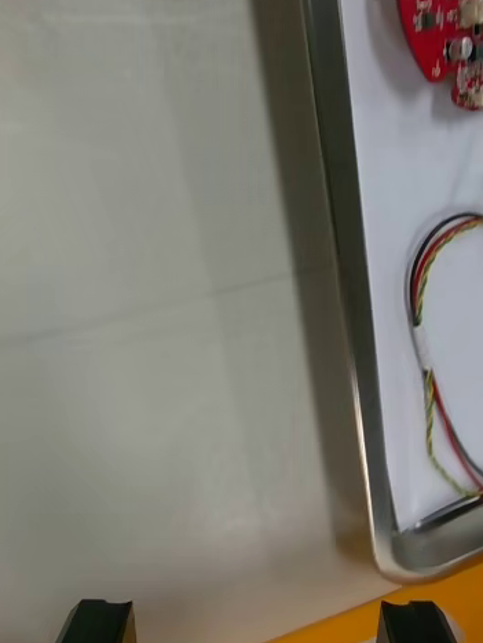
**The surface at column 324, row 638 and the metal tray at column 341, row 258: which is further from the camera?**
the surface at column 324, row 638

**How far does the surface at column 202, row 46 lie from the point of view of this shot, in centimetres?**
18.4 cm

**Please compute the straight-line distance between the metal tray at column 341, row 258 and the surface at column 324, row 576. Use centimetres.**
18.2 cm

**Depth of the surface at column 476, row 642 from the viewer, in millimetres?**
264 mm

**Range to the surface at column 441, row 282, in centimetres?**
24.4 cm

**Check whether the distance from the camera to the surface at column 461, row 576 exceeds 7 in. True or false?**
true

